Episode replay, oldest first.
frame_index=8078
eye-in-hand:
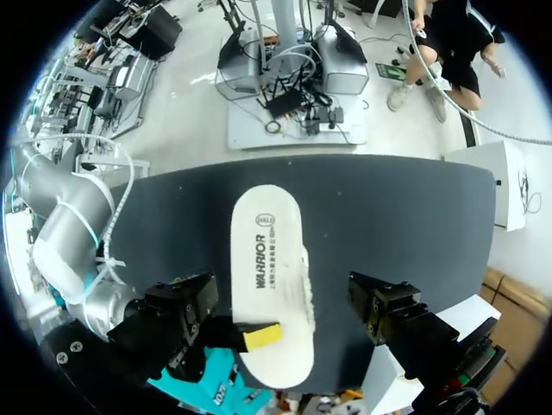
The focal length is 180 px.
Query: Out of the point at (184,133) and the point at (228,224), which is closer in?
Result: The point at (228,224)
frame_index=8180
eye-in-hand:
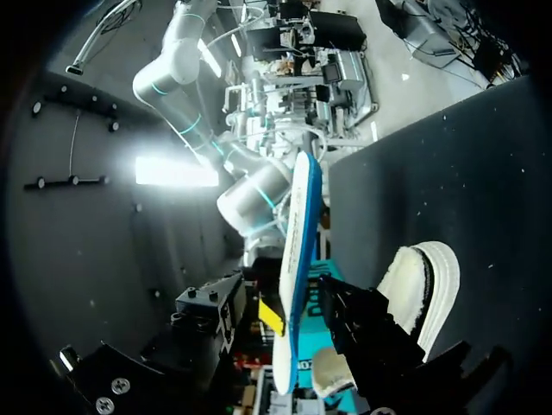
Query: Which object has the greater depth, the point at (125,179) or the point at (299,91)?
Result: The point at (299,91)
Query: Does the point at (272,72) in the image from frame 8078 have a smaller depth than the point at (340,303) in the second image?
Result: No
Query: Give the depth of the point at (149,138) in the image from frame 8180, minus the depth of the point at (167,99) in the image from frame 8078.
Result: 1149 mm
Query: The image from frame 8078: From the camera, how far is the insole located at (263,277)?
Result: 162 mm
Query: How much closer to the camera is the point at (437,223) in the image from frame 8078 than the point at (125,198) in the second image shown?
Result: 1623 mm
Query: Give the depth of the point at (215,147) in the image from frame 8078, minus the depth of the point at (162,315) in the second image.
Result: -1324 mm
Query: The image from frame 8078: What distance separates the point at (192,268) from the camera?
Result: 355 mm
